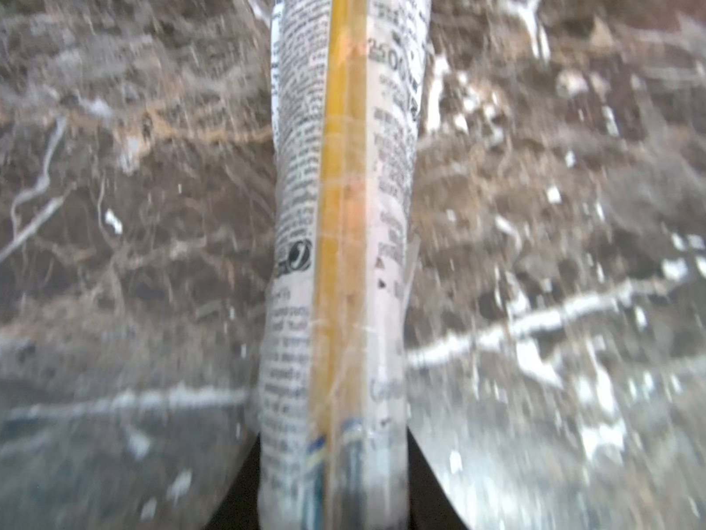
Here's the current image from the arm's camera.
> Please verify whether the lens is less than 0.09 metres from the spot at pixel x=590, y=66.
No
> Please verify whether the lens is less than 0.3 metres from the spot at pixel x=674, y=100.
Yes
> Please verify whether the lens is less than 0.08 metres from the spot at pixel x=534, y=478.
No
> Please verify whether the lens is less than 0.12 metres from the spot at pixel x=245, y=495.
Yes
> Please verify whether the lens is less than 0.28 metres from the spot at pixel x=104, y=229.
Yes
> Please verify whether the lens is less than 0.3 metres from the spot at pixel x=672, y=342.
Yes
